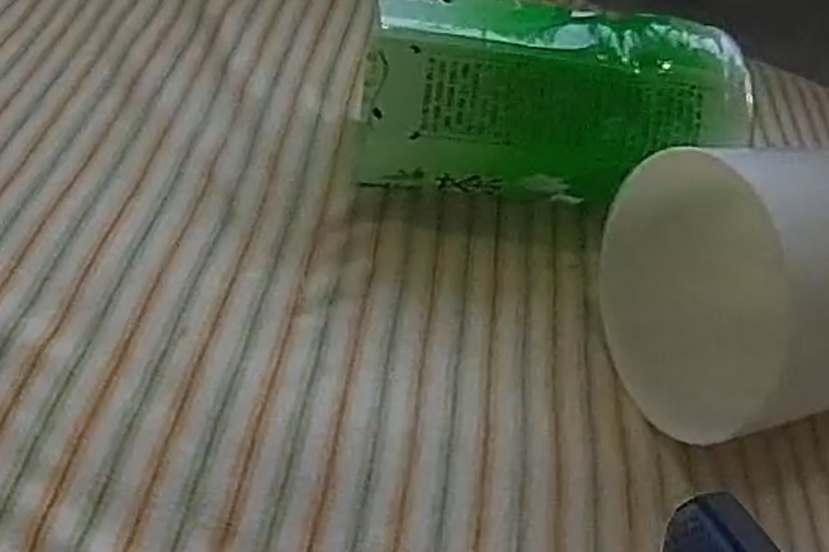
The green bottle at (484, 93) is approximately 5.7 centimeters in width.
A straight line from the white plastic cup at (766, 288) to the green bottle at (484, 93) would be 9.8 centimeters long.
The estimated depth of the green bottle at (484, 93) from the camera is 25.1 centimeters.
